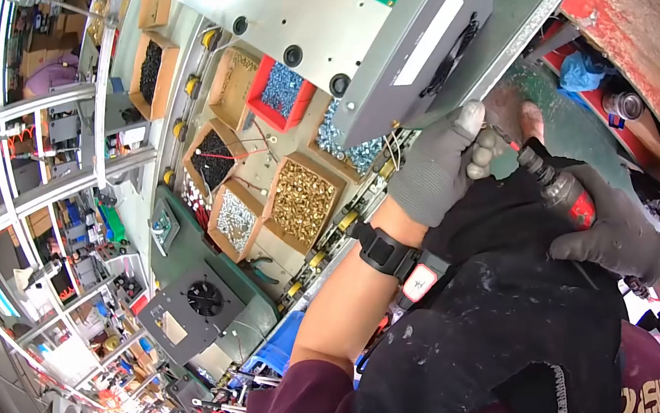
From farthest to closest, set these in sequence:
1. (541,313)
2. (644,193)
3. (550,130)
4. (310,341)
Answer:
(550,130)
(644,193)
(310,341)
(541,313)

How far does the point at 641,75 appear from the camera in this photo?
24.6 centimetres

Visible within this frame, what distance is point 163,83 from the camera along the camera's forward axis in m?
0.711

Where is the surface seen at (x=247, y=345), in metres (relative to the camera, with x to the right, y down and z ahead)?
(-0.327, 0.517, 1.022)

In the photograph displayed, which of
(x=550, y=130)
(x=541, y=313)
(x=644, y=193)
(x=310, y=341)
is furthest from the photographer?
(x=550, y=130)

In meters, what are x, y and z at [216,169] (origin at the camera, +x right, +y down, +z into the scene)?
(-0.338, -0.101, 0.844)

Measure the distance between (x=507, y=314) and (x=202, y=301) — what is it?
866 millimetres

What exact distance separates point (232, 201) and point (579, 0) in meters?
0.936

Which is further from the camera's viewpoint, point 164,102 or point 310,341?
point 164,102

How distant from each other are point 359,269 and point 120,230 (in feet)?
4.985

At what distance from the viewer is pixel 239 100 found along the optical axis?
2.408ft

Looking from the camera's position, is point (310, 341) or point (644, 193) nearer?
point (310, 341)

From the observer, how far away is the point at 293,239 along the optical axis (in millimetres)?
772

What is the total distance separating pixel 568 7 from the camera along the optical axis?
0.271 m

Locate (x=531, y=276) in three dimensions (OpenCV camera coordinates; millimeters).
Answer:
(186, 71, 232)

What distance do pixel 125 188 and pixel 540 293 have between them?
1.448 m

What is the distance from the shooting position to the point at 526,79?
924 millimetres

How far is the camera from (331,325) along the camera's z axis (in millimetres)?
299

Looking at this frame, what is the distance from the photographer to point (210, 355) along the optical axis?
1.487 meters

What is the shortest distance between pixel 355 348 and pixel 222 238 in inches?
28.78

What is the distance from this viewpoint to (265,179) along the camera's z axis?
2.538 ft

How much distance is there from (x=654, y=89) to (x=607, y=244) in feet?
1.195

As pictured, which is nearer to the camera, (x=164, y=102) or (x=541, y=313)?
(x=541, y=313)
